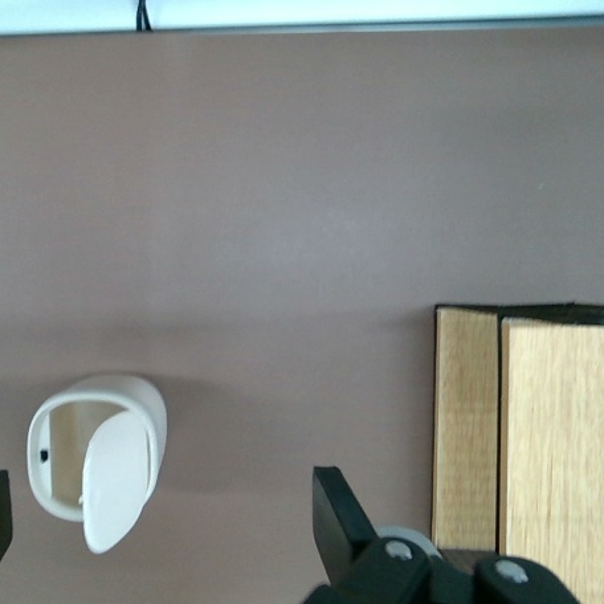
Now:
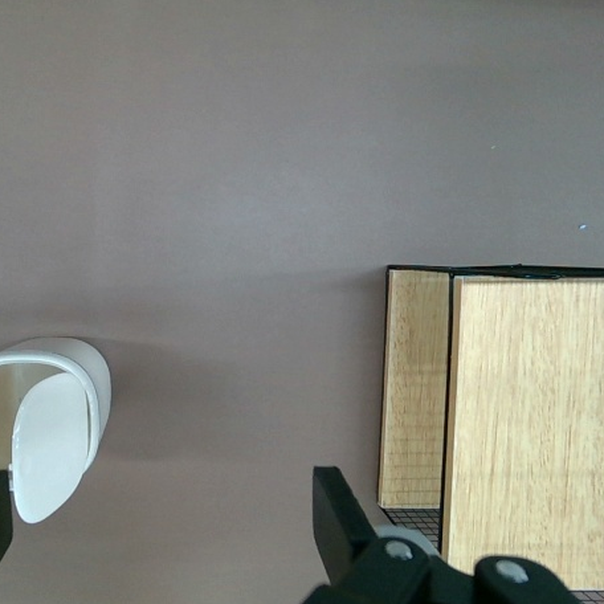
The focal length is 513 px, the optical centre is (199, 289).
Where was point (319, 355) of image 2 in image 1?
[369, 392]
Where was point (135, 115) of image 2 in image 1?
[189, 166]
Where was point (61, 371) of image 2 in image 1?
[123, 409]
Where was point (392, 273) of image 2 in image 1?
[440, 312]
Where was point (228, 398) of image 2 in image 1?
[279, 433]
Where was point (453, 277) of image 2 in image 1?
[501, 319]
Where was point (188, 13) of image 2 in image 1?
[238, 71]
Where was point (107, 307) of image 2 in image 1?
[164, 346]
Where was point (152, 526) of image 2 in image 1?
[206, 558]
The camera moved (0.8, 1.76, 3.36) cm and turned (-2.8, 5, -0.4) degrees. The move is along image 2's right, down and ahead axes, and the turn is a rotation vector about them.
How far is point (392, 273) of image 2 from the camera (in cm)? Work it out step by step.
Match in image 1: (440, 312)
Lens distortion: small
Without the rotation = (440, 312) rotated by (2.8, -5, 0.4) degrees = (387, 288)
Disparity in y = 288 - 273 = 15 px
Pixels from centre = 288 - 289 = -1 px
Depth = (focal length * move down - pixels from centre * move ahead) / disparity = (513 * 1.76 - (-1) * 3.36) / 15 = (902.88 - (-3.36)) / 15 = 906.24 / 15 = 60.4 cm
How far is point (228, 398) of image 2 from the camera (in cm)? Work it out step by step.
Match in image 1: (279, 433)
Lens distortion: small
Without the rotation = (279, 433) rotated by (2.8, -5, 0.4) degrees = (232, 405)
Disparity in y = 405 - 398 = 7 px, too small to triangulate
Estimated depth ~ 62.1 cm
